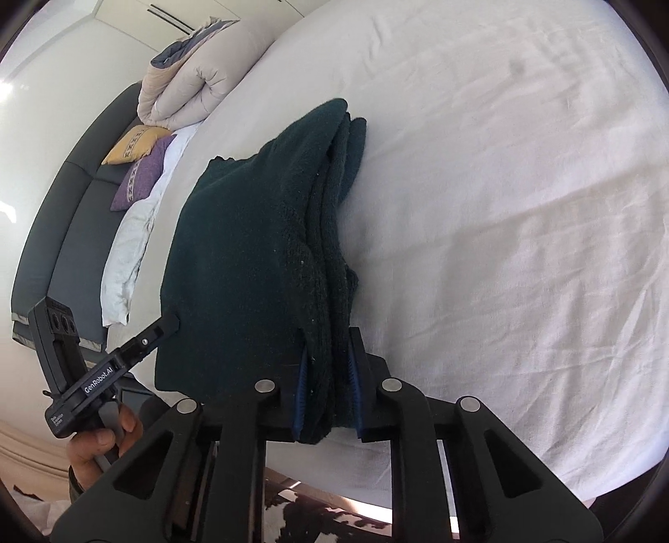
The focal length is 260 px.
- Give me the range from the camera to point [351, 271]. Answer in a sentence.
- The range from the camera to point [351, 271] is 0.149 meters.
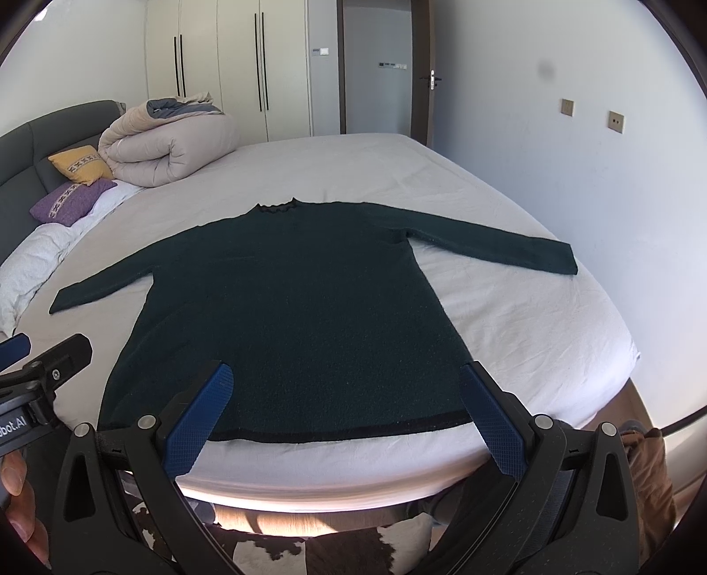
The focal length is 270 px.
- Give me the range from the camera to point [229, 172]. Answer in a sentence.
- The range from the camera to point [229, 172] is 1.174 meters.
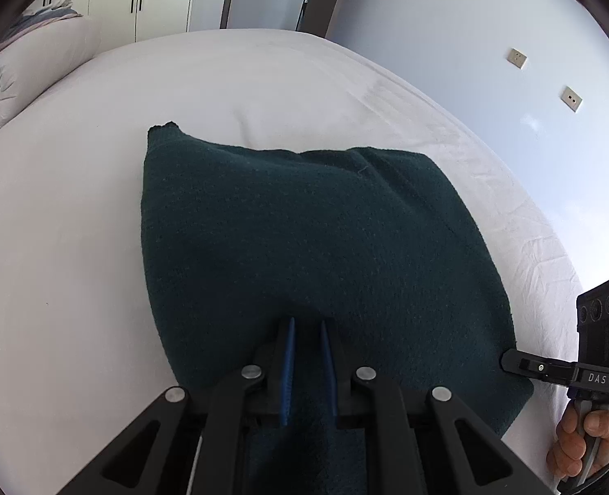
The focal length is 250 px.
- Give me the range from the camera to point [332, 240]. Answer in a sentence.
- The range from the camera to point [332, 240] is 0.132 meters.
